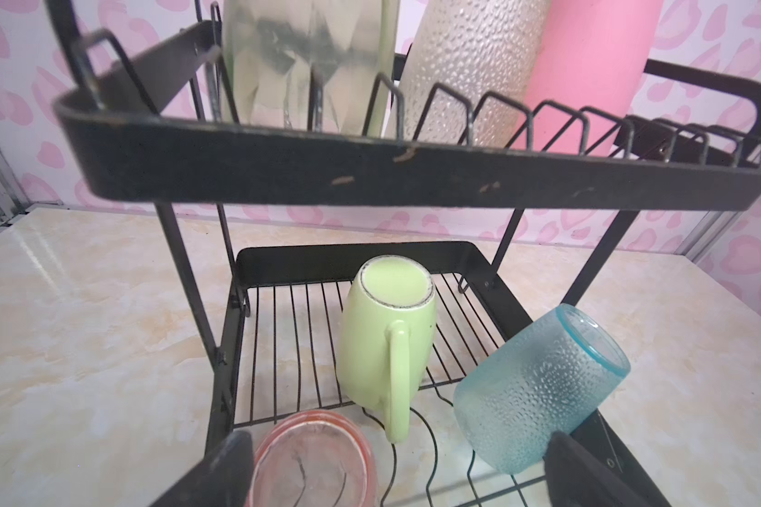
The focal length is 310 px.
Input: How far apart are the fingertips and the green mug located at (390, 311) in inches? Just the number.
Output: 4.5
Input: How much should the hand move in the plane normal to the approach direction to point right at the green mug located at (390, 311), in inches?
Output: left by 0.1 / down by 1.0
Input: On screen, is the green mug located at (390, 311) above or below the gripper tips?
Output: above
